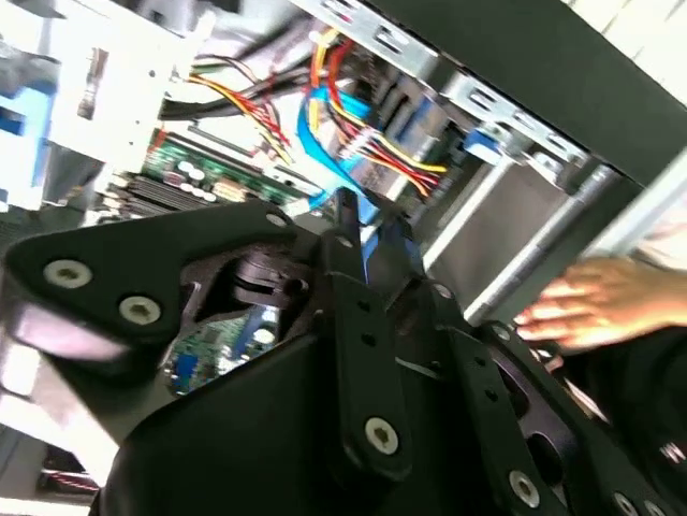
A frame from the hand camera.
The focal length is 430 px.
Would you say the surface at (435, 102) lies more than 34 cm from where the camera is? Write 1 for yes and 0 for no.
0
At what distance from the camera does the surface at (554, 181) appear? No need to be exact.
about 22 cm
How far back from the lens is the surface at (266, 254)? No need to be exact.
about 10 cm
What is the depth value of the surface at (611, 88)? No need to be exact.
about 18 cm
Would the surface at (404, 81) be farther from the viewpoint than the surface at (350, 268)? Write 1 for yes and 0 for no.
1
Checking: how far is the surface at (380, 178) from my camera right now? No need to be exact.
about 24 cm
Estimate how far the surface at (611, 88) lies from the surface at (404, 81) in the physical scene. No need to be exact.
about 12 cm
